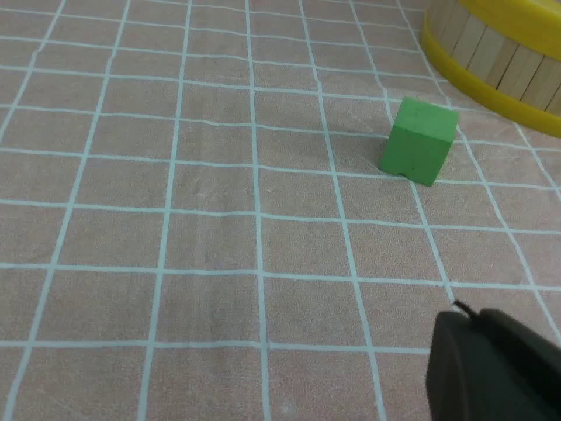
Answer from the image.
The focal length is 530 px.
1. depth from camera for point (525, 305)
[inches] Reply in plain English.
The distance from the camera to point (525, 305) is 10.8 in.
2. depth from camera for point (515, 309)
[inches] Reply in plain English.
The distance from the camera to point (515, 309) is 10.7 in.
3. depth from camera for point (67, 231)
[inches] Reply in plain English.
The distance from the camera to point (67, 231) is 10.2 in.
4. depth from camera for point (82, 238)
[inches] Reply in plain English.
The distance from the camera to point (82, 238) is 10.2 in.
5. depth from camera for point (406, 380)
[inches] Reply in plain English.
The distance from the camera to point (406, 380) is 9.2 in.
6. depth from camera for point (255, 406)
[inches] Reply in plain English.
The distance from the camera to point (255, 406) is 8.4 in.
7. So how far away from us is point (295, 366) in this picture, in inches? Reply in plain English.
The camera depth at point (295, 366) is 9.0 in.
